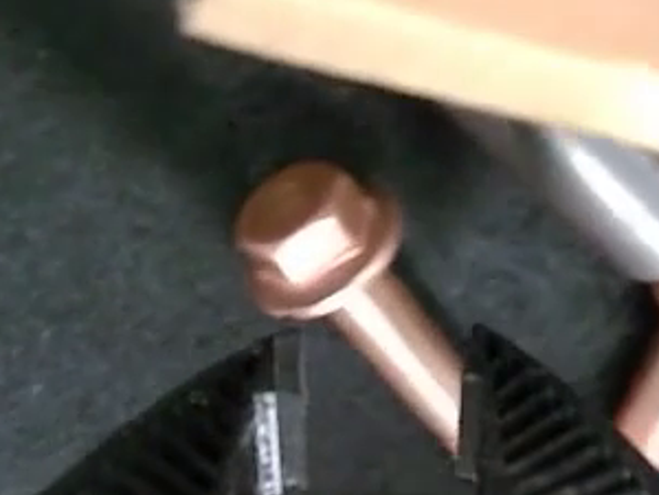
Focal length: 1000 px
Depth estimate for the spot at pixel (559,95), please. -> 71 mm.
Find the depth of the grey sleeve at (622,199). -> 107 mm.
If I'm looking through this camera, how far away is the box wall at (644,1)? -> 80 mm.
Tell which is farther away: the spot at pixel (425,458) or the spot at pixel (249,258). -> The spot at pixel (425,458).
Estimate the extra distance from the camera to the spot at pixel (16,399) compared with the spot at pixel (18,194). -> 24 mm.
Find the distance between the box wall at (644,1) and the grey sleeve at (622,199). -> 31 mm.
Let me know the depth of the spot at pixel (269,383). -> 121 mm.
what depth is the spot at pixel (277,104) at -> 123 mm.
